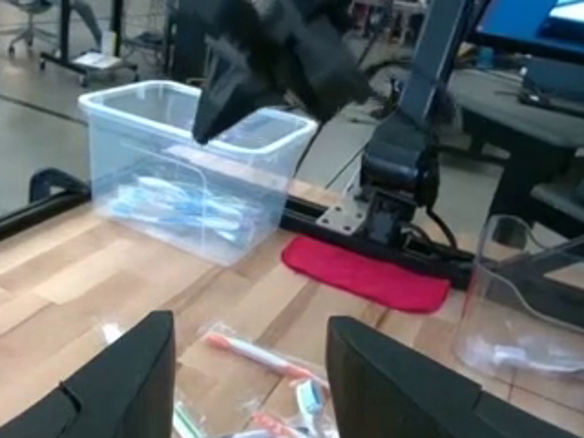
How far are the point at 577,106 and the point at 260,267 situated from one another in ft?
2.345

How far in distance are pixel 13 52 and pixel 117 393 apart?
17.130 ft

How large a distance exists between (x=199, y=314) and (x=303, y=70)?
0.265 m

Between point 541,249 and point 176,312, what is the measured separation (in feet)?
1.358

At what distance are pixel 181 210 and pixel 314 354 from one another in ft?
0.790

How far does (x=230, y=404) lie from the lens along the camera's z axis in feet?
1.573

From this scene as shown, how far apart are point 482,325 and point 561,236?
338 mm

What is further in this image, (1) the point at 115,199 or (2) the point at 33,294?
(1) the point at 115,199

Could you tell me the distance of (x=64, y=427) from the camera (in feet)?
0.202

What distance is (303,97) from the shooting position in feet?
1.575

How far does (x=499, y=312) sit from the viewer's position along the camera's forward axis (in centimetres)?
66.0

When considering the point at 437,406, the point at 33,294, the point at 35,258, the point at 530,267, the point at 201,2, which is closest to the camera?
the point at 437,406

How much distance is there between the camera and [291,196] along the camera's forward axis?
860 millimetres

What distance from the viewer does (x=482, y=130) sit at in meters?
1.012

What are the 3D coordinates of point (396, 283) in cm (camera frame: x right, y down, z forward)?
(11.9, 7.6, 71.7)

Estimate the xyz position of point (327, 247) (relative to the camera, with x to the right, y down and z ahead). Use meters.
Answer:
(0.042, 0.036, 0.768)

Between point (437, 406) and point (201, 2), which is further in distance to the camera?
point (201, 2)

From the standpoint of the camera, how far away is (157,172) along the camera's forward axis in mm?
682

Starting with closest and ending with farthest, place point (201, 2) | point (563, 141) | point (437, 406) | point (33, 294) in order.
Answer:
point (437, 406) → point (201, 2) → point (33, 294) → point (563, 141)

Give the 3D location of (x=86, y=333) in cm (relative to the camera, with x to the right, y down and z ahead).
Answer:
(-18.9, 10.6, 52.2)

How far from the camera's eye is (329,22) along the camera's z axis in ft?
1.438

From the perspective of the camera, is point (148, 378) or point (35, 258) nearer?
point (148, 378)

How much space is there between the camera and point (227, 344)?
0.546m
